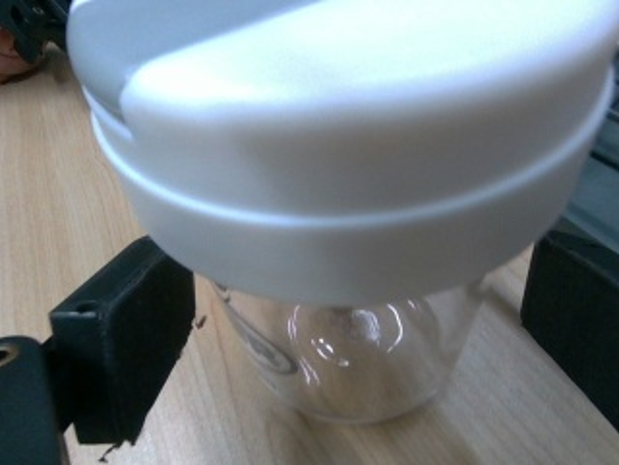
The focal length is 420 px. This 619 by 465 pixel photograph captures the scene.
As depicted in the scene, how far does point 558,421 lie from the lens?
121mm

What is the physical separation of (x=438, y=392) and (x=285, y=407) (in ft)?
0.157

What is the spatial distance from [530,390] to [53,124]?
28.0 centimetres

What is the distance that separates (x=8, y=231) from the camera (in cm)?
19.6

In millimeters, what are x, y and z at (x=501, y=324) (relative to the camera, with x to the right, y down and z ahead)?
(66, 31, 142)

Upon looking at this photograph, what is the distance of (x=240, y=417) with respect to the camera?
0.429 ft

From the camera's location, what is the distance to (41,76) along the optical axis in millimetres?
298

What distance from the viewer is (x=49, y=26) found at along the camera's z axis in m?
0.233

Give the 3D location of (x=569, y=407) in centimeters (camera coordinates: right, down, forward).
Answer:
(7.7, 5.2, 12.3)

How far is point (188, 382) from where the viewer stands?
140 millimetres

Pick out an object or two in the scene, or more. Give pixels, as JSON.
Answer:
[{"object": "jar", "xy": [353, 349]}, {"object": "wide white lid", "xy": [343, 146]}]

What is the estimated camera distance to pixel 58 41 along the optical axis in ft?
0.774

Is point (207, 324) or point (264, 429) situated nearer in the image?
point (264, 429)

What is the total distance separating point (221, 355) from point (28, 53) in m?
0.218

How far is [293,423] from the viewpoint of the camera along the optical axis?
0.420 feet

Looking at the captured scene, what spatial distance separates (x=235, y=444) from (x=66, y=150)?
191 mm

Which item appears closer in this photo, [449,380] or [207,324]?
[449,380]
